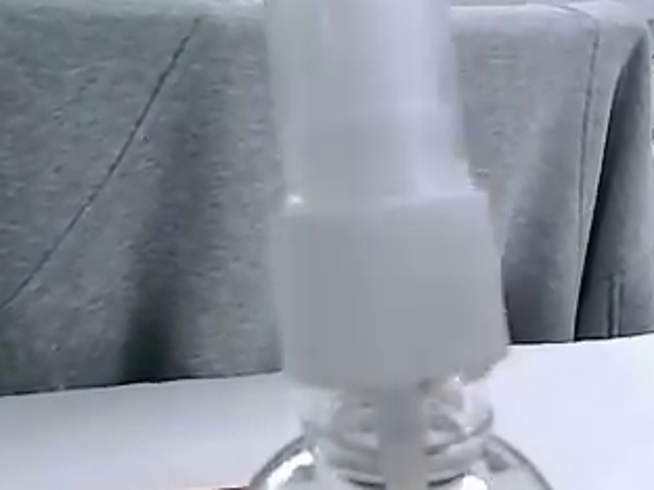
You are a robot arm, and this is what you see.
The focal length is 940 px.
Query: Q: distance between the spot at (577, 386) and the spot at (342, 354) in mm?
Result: Around 432 mm
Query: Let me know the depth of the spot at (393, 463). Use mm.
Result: Around 94 mm
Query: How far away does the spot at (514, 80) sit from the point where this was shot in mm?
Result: Around 540 mm
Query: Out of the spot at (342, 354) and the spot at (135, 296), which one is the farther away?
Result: The spot at (135, 296)
